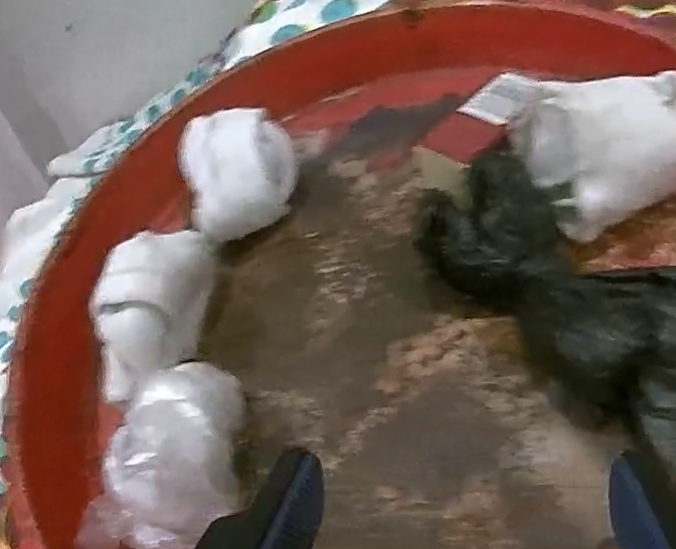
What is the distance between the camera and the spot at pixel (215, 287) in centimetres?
About 26.6 cm.
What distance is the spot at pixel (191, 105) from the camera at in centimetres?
About 30.6 cm.
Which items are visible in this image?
White wrapped bundles, black plastic bag, small box, red-rimmed surface, patterned cloth, gripper fingers
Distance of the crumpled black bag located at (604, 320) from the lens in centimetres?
About 16.3 cm.
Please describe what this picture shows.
A worn, red-rimmed round surface holds several white wrapped bundles, a crumpled black plastic bag and a small box, with two dark gripper fingers visible at the bottom edge.
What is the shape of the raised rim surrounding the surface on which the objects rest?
Curved, as part of a circle
